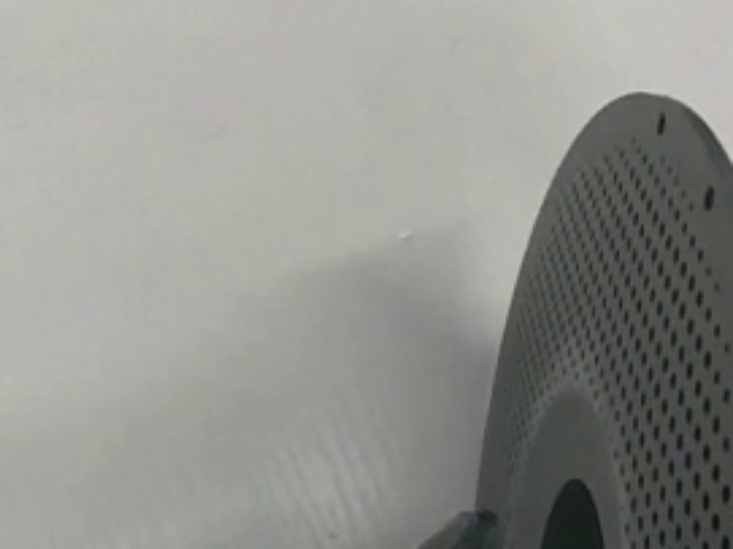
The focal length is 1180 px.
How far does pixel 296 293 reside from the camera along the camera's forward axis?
0.33 metres

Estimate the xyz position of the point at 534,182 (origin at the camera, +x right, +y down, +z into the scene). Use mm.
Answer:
(48, -27, 343)

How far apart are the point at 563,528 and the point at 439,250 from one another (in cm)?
14.0

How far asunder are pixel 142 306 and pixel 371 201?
0.07 meters

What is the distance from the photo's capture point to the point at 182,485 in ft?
1.04

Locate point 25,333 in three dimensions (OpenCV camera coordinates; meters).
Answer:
(-0.082, 0.016, 0.321)

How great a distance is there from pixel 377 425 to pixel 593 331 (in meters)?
0.13

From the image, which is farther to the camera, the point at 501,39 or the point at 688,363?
the point at 501,39

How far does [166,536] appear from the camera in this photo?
0.31 m

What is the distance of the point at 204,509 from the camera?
0.32 m

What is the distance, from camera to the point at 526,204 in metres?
0.34

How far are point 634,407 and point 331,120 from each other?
0.18m

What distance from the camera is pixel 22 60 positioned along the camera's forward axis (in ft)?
1.10

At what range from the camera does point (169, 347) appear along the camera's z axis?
1.061ft

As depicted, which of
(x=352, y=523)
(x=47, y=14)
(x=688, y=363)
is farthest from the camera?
(x=47, y=14)

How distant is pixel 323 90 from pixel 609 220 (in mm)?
160

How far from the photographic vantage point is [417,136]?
1.125 ft

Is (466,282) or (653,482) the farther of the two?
(466,282)

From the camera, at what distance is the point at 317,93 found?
1.124 ft

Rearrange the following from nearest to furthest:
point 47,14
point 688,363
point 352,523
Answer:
1. point 688,363
2. point 352,523
3. point 47,14

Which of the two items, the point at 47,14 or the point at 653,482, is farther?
the point at 47,14

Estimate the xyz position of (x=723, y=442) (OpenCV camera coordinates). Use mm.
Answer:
(46, 22, 149)
